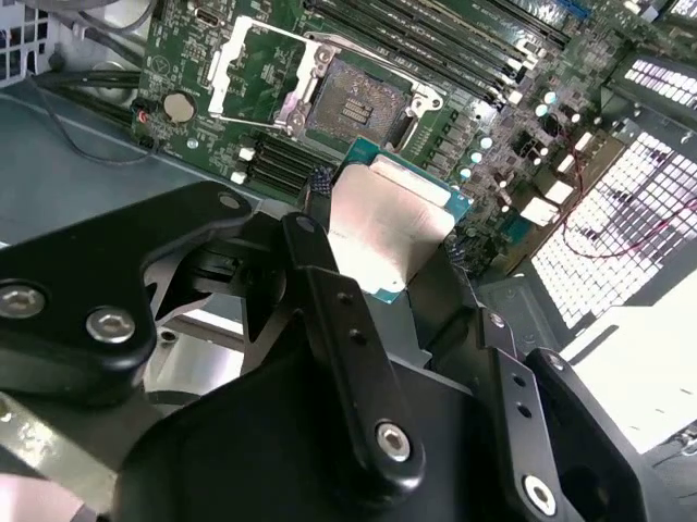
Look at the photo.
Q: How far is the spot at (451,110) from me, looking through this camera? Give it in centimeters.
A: Approx. 30.0 cm.
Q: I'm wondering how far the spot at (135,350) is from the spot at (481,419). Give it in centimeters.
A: Approx. 6.3 cm.
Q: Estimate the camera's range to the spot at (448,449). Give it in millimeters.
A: Approx. 74 mm.
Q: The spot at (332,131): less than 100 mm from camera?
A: No.
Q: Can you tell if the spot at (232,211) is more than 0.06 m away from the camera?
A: Yes.
